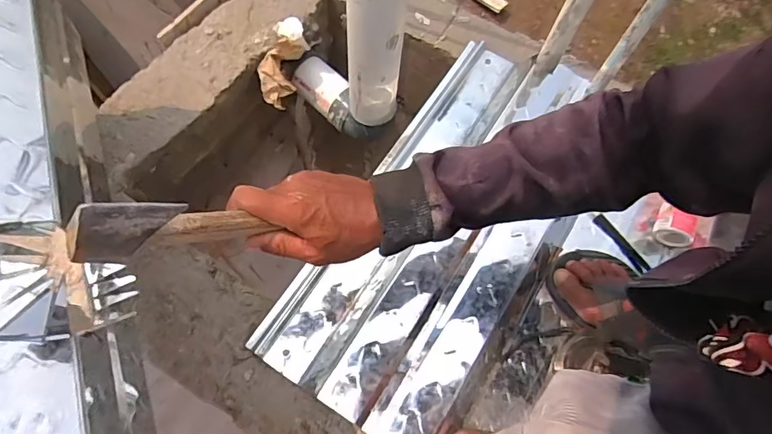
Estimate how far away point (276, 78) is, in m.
0.77
